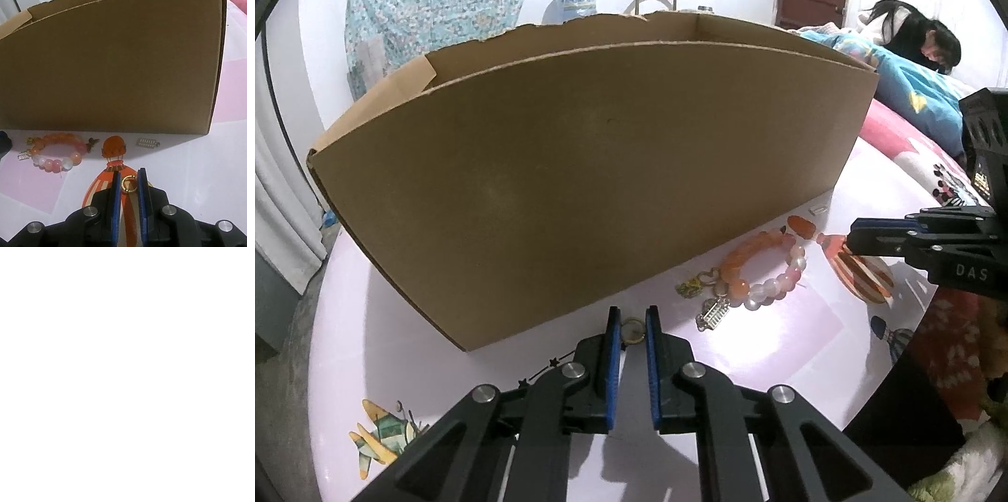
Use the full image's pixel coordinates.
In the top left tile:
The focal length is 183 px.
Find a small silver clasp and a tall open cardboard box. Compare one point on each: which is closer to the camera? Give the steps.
Small silver clasp: pixel (146, 143), depth ≈ 14.6 cm
Tall open cardboard box: pixel (100, 63), depth ≈ 10.0 cm
Comparison: 10.0 < 14.6
Closer: tall open cardboard box
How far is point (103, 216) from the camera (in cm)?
7.6
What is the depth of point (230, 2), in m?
0.344
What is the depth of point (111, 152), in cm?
14.9
